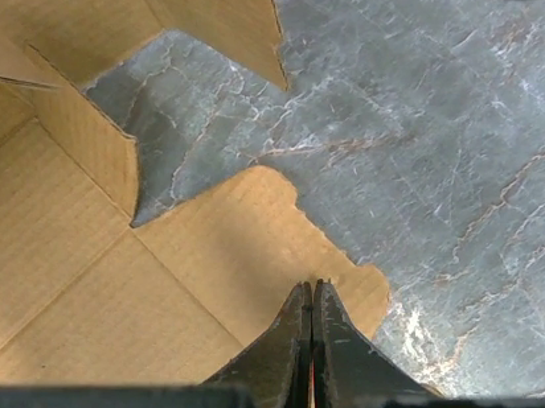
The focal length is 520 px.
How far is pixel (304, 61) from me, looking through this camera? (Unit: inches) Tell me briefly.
The camera is separated from pixel (304, 61) by 7.1 inches.
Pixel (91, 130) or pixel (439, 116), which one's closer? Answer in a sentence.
Between pixel (91, 130) and pixel (439, 116), the nearer to the camera turns out to be pixel (91, 130).
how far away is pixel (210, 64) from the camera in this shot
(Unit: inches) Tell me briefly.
The camera sees pixel (210, 64) at a depth of 7.1 inches.
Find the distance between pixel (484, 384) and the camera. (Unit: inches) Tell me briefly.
The depth at pixel (484, 384) is 6.2 inches.
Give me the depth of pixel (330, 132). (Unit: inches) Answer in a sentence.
In this image, the depth of pixel (330, 132) is roughly 6.9 inches.
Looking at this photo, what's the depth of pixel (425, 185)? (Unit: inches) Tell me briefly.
The camera sees pixel (425, 185) at a depth of 6.7 inches.
